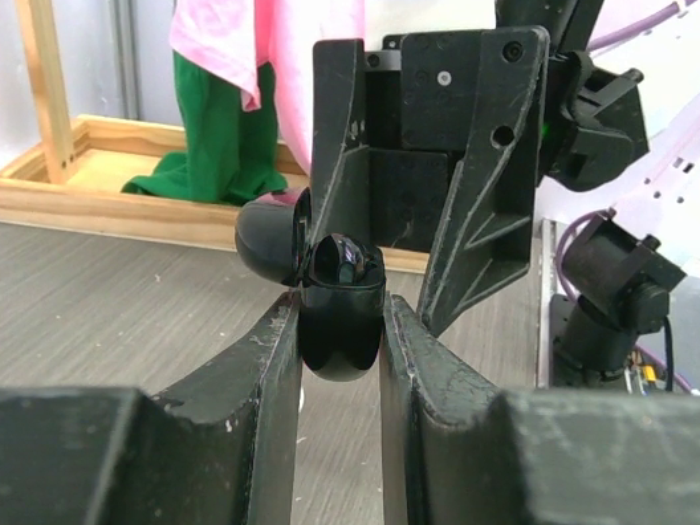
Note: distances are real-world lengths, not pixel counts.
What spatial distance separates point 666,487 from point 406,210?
8.55 inches

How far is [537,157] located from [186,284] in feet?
1.387

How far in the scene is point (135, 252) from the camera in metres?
0.577

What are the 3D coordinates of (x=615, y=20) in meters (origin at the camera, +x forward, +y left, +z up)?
(0.642, -0.335, 0.305)

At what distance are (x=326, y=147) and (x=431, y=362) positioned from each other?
0.138 meters

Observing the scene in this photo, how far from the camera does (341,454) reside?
0.402 metres

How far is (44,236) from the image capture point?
0.579m

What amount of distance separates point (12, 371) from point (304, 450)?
0.248 metres

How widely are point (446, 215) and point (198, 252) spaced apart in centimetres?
45.8

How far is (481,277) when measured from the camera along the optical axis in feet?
0.698

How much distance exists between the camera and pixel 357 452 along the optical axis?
0.404 m

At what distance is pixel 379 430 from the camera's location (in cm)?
42.5

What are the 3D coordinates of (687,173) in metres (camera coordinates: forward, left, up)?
(0.410, -0.268, 0.071)

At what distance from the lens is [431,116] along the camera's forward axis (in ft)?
0.723

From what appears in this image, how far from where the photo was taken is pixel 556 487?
33mm

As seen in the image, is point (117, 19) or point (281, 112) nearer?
point (281, 112)

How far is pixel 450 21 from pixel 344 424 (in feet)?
1.040

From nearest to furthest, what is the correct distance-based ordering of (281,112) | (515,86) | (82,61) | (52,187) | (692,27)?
1. (515,86)
2. (692,27)
3. (281,112)
4. (52,187)
5. (82,61)

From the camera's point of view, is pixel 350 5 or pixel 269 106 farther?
pixel 269 106

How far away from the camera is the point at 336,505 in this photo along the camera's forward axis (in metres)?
0.366

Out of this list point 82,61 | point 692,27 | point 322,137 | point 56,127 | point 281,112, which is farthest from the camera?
point 82,61

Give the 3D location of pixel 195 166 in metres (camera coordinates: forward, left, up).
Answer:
(0.557, 0.167, 0.104)

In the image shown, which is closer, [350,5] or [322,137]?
[322,137]
